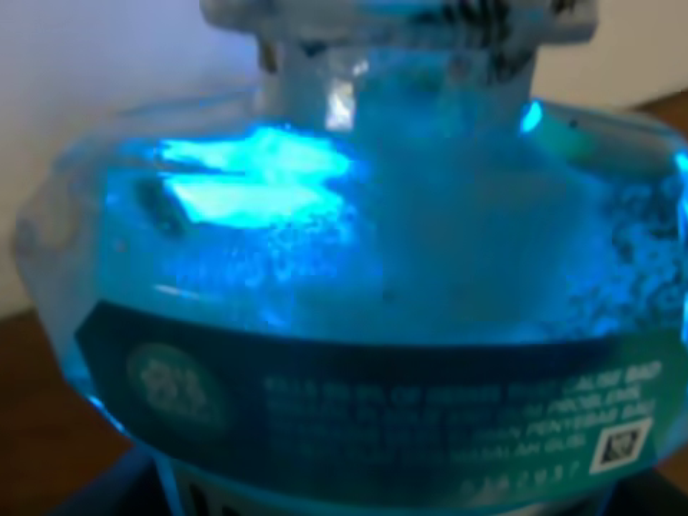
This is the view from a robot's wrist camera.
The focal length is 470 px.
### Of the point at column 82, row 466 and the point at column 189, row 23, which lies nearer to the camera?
the point at column 189, row 23

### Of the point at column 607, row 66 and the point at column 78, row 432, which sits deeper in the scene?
the point at column 78, row 432

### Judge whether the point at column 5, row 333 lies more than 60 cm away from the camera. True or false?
false

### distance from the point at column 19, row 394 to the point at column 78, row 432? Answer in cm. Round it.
8 cm

